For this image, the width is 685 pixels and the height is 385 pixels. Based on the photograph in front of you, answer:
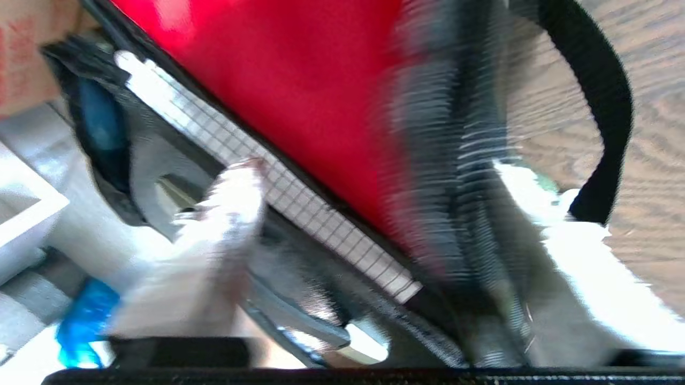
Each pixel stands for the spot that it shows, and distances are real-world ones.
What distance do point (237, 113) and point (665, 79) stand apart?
0.229 metres

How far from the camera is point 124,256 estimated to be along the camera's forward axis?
39.37 inches

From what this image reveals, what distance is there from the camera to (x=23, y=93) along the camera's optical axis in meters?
0.480

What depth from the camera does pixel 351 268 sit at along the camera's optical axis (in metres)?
0.161

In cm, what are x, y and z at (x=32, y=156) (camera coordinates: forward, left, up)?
(61.2, 55.5, 7.1)

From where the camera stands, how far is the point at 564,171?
26.1 centimetres

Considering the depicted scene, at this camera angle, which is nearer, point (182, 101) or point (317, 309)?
point (182, 101)

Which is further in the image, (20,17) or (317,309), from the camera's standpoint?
(20,17)

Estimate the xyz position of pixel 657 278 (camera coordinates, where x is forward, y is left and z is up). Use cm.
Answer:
(25.4, -23.2, -6.0)

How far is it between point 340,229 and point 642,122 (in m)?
0.192

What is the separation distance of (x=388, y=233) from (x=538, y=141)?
169 millimetres

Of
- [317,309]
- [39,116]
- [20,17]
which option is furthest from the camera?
[39,116]

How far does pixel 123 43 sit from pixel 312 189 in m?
0.111

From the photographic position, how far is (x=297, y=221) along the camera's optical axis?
16.6 cm

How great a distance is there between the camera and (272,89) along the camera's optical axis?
0.548 feet

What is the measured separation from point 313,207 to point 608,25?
7.33 inches

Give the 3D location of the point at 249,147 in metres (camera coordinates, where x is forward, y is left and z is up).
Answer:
(0.166, 0.046, 0.023)

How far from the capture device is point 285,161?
168mm

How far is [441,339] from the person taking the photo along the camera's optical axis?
0.164 m

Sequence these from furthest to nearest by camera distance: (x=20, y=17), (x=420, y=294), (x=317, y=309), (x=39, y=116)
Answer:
(x=39, y=116) > (x=20, y=17) > (x=317, y=309) > (x=420, y=294)

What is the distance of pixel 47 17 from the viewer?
0.371m
